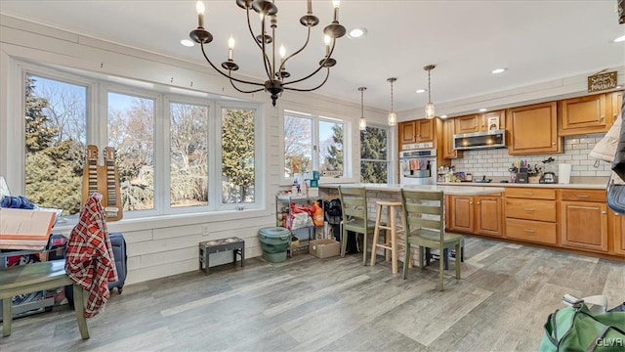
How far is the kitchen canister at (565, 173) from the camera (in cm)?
416.8
